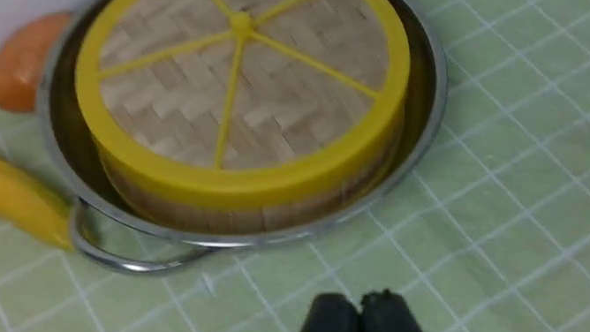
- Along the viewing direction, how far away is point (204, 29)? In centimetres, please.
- About 49.7 cm.
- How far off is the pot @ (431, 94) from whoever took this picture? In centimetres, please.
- About 50.8 cm.
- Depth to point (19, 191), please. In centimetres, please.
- About 51.9 cm.
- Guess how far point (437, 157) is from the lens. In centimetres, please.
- About 55.9 cm.
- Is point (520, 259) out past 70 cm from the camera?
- No.
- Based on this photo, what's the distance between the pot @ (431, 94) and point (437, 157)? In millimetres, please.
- About 66 mm.
